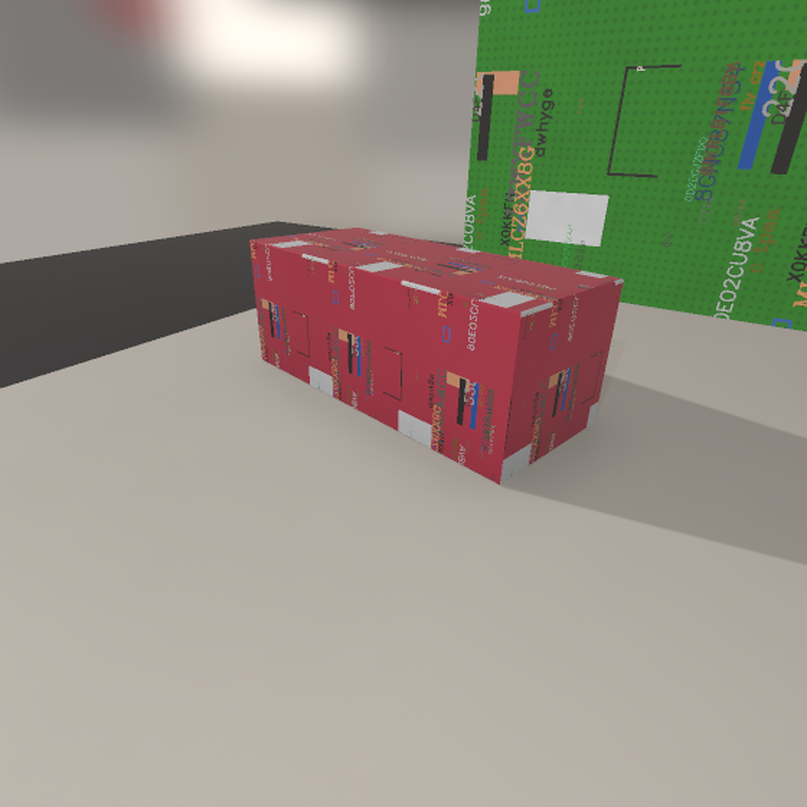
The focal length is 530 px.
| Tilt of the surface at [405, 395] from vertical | 0° |
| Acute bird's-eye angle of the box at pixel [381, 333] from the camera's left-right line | 46° |
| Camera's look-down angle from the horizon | 27° |
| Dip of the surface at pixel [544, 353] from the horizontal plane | 90° |
